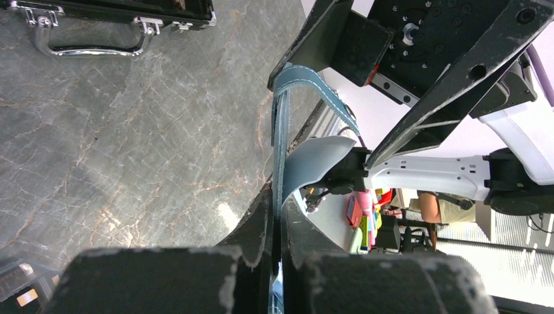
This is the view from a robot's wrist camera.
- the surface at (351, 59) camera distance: 23.8 centimetres
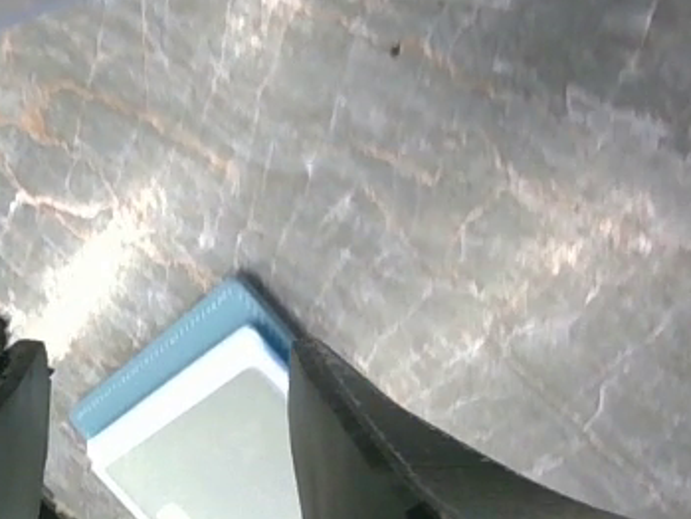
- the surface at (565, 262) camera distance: 20.2 centimetres
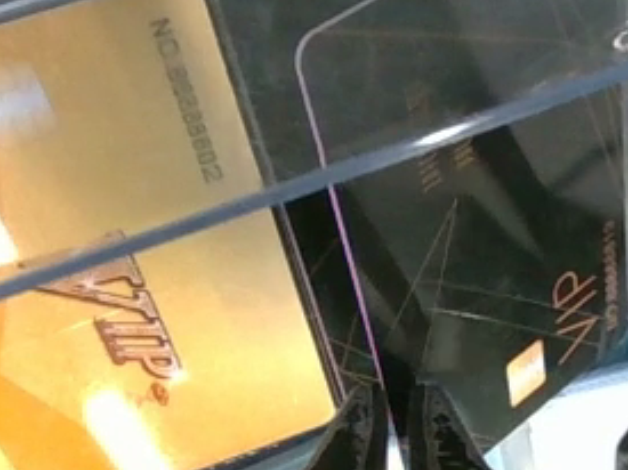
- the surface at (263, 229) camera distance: 15.5 centimetres
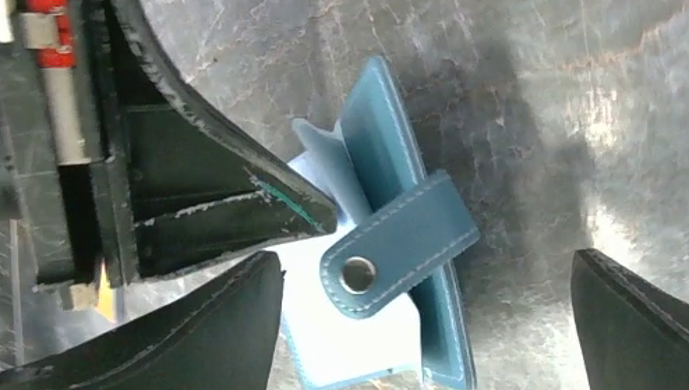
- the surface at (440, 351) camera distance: 19.0 centimetres
